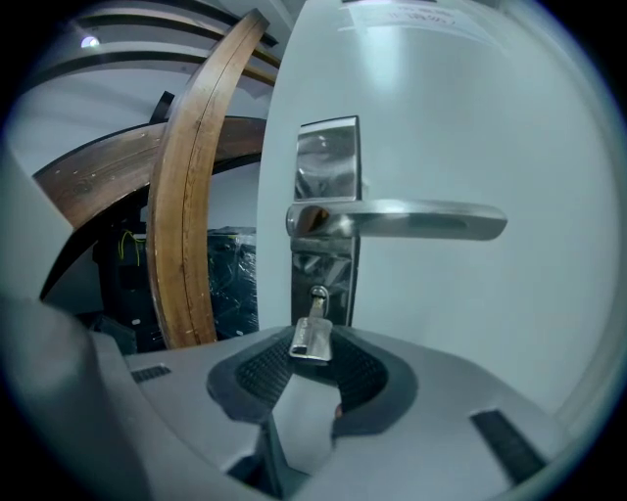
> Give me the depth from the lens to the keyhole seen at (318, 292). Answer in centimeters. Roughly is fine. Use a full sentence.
From the viewpoint of this photo, the keyhole seen at (318, 292) is 15 cm away.
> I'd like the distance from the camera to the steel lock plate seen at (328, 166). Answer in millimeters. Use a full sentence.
The estimated depth of the steel lock plate seen at (328, 166) from the camera is 134 mm.
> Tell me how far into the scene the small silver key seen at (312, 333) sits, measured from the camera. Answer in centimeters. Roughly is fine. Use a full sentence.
In this image, the depth of the small silver key seen at (312, 333) is roughly 10 cm.
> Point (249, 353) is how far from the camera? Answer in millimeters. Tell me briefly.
Point (249, 353) sits 62 mm from the camera.
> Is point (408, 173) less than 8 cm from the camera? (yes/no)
No.
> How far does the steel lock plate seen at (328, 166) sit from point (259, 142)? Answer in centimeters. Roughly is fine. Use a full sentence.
Measured point to point, point (259, 142) and the steel lock plate seen at (328, 166) are 82 cm apart.
